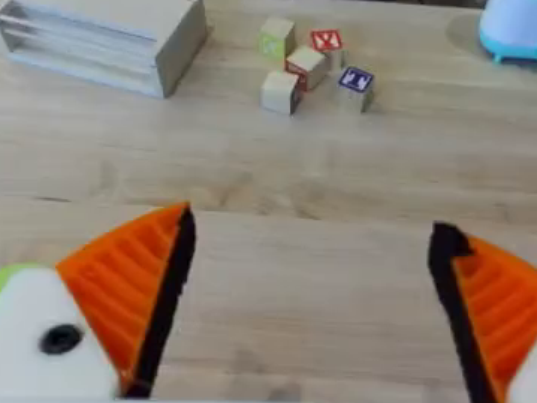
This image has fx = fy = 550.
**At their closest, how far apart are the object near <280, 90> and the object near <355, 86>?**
Around 4 cm.

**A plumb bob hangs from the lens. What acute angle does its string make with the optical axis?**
Around 34 degrees.

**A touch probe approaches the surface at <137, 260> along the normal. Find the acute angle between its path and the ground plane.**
Around 67 degrees.

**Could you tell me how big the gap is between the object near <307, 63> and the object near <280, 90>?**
Around 1 cm.

